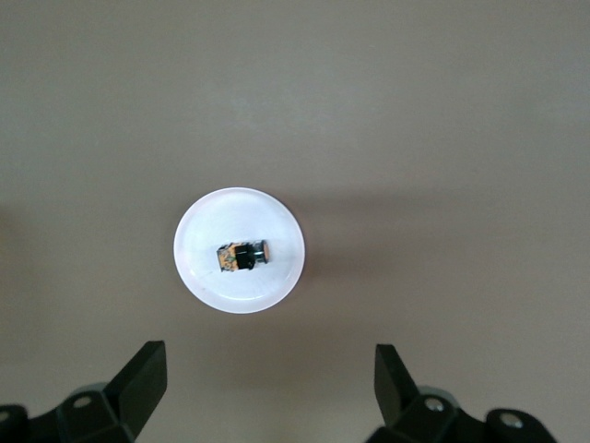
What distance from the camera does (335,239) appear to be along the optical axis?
518 millimetres

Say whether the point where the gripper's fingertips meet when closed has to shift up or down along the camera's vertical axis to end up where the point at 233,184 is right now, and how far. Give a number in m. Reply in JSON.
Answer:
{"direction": "up", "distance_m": 0.115}

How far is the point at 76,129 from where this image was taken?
0.49 m

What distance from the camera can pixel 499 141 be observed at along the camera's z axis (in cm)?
48.9

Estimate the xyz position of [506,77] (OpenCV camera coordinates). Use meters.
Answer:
(0.281, -0.195, 0.474)

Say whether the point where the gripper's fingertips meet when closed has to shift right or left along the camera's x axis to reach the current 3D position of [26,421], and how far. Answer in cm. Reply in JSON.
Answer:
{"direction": "left", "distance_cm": 6.9}

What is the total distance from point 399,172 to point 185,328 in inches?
15.49

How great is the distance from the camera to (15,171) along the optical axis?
19.84 inches

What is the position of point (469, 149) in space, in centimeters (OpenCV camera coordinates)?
(23.9, -10.1, 49.2)

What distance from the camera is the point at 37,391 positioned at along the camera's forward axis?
1.861 ft

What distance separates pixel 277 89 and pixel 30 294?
48.0 cm

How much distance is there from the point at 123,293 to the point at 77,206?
0.14 metres

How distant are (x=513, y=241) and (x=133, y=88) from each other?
57.7 centimetres

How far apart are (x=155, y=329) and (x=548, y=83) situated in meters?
0.66

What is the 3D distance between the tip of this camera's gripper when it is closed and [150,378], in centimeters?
5.4

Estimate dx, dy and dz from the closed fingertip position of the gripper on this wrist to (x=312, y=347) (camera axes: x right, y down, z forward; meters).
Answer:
(0.035, 0.131, 0.384)

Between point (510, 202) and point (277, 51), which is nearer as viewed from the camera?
point (277, 51)

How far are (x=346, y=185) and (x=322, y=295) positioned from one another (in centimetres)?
16.6

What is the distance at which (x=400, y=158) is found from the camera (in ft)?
1.62

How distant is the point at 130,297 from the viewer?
0.54 meters

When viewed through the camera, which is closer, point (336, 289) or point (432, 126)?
point (432, 126)

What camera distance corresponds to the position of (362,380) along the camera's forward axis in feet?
1.82

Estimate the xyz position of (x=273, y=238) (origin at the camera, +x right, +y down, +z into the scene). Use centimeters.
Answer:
(-3.4, 2.2, 51.2)

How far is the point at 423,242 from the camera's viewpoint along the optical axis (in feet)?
1.69
